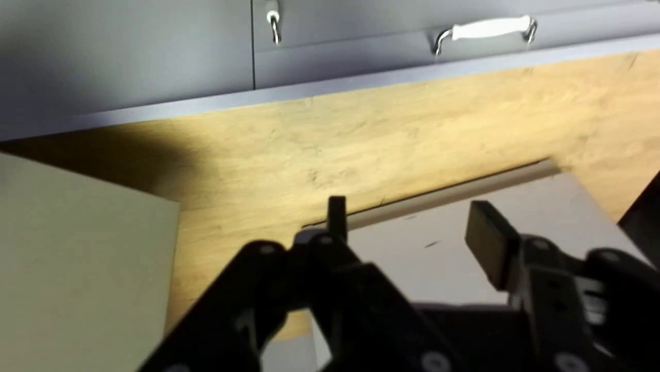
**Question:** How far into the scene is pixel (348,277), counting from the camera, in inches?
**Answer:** 3.8

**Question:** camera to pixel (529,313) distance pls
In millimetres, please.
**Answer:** 90

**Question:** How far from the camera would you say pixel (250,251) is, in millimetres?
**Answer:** 114

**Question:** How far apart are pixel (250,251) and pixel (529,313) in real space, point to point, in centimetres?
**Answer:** 7.6

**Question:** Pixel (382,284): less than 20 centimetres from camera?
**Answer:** yes

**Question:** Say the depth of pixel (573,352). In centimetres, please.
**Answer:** 7.2

